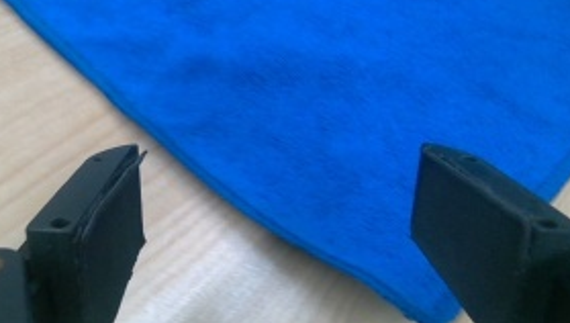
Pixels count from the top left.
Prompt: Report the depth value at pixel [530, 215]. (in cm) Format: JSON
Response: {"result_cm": 7.6}

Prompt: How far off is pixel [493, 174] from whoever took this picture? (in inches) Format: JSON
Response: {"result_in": 3.5}

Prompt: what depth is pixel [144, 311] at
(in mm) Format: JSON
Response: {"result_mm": 141}

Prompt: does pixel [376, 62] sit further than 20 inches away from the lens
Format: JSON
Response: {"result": false}

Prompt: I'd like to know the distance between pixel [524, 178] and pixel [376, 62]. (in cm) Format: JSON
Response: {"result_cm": 7.5}

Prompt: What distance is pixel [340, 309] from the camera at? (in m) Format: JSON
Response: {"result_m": 0.147}

